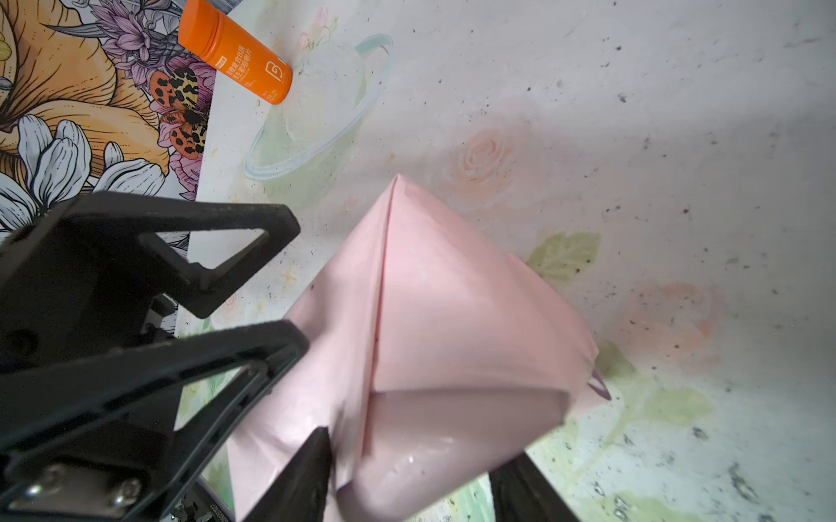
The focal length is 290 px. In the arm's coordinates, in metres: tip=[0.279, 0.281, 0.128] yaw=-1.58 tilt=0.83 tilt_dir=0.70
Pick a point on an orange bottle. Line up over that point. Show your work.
Orange bottle: at (210, 35)
Spot straight below the gripper: (406, 443)
Gap right in the picture: about -0.274 m
Gap up in the picture: about 0.316 m
Picture right, in the arm's axes = (cos(yaw), sin(yaw)) = (cos(-1.58), sin(-1.58)) = (-0.009, -1.000)
Picture up, in the arm's axes = (-sin(yaw), cos(yaw)) = (1.000, -0.009)
Move = gap right * picture right + gap up * picture up = -0.274 * (-0.009, -1.000) + 0.316 * (1.000, -0.009) = (0.318, 0.271) m
Target = tip + move = (0.279, 0.281) + (0.318, 0.271) = (0.597, 0.552) m
Distance to move = sqrt(0.318^2 + 0.271^2) = 0.418 m
Lined up already (within 0.02 m)? 0.418 >= 0.02, so no
